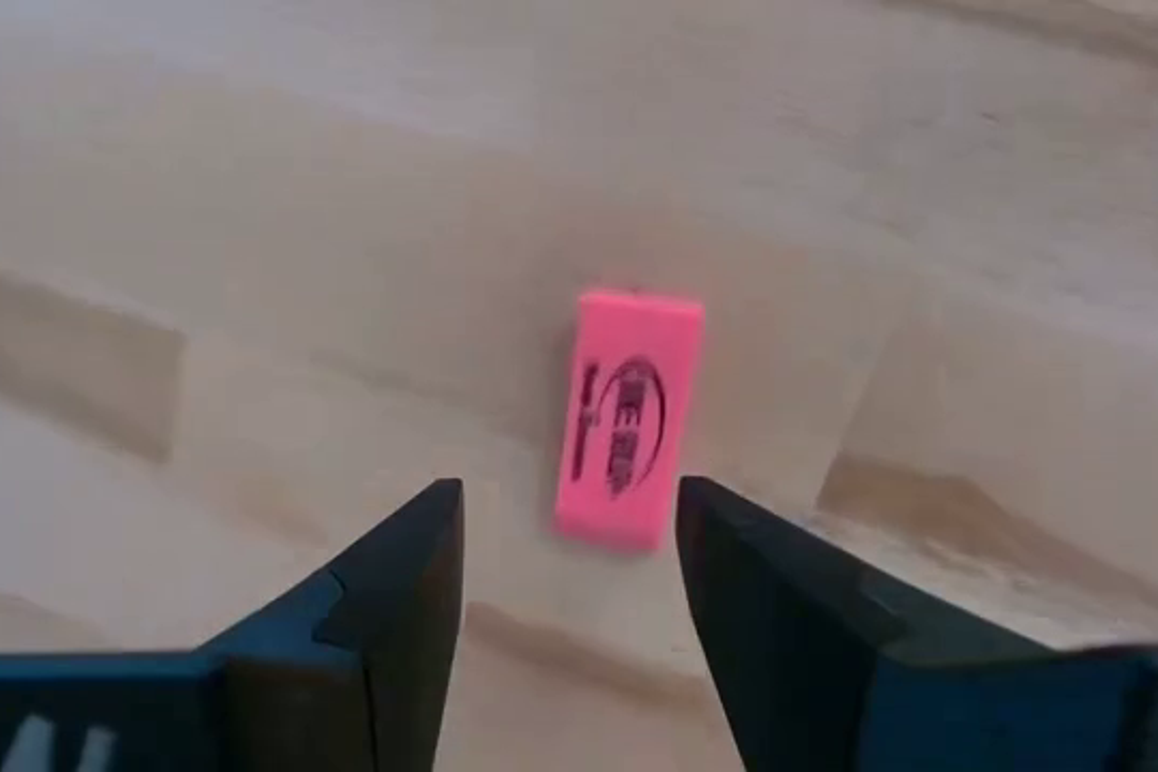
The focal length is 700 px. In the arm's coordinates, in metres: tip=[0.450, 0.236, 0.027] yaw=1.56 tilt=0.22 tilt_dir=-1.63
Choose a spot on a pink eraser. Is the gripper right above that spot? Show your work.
Pink eraser: at (640, 331)
Spot straight below the gripper: (596, 445)
Offset right in the image ~ 0.006 m
Offset up in the image ~ 0.022 m
Image right, in the arm's axes = (cos(yaw), sin(yaw)) = (cos(1.56), sin(1.56)) = (0.011, 1.000)
Image up, in the arm's axes = (-sin(yaw), cos(yaw)) = (-1.000, 0.011)
Move = offset right * image right + offset up * image up = 0.006 * (0.011, 1.000) + 0.022 * (-1.000, 0.011) = (-0.022, 0.006) m
Goal = tip + move = (0.450, 0.236) + (-0.022, 0.006) = (0.428, 0.242) m
Distance to move = sqrt((-0.022)**2 + 0.006**2) = 0.023 m
Lined up (within 0.02 m)? 0.023 >= 0.02, so no
